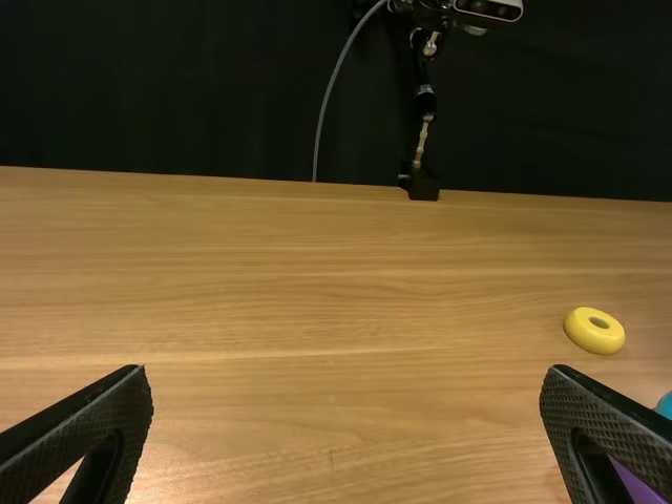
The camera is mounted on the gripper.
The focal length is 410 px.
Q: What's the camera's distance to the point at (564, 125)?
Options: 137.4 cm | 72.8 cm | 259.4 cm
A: 72.8 cm
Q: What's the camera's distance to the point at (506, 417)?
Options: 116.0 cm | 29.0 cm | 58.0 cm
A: 29.0 cm
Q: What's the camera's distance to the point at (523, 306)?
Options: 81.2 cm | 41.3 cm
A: 41.3 cm
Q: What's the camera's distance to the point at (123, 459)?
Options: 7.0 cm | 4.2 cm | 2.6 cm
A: 7.0 cm
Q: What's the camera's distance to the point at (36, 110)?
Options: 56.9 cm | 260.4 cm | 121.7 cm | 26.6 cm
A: 56.9 cm
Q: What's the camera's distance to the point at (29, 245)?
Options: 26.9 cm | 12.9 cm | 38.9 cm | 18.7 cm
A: 38.9 cm
